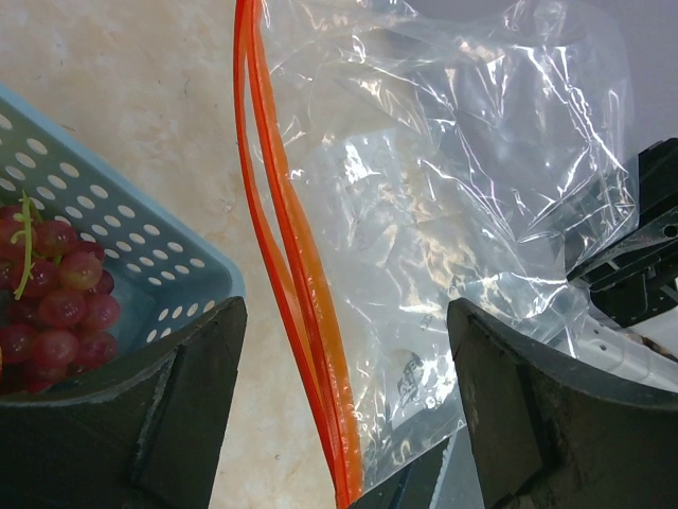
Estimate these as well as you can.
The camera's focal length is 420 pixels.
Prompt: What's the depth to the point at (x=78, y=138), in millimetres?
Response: 262

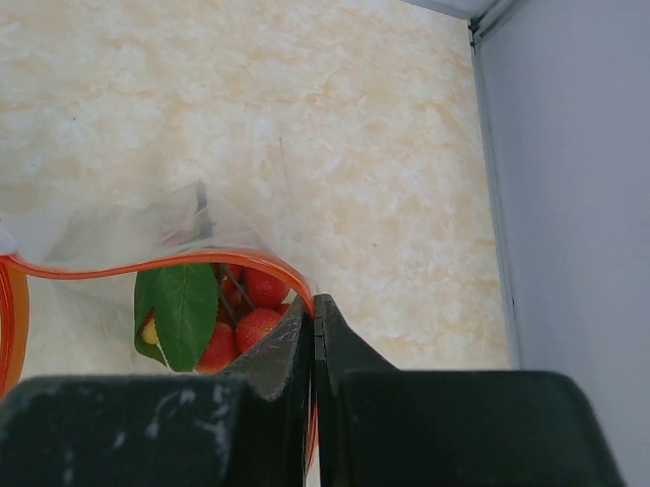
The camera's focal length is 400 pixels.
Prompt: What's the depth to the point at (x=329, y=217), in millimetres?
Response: 424

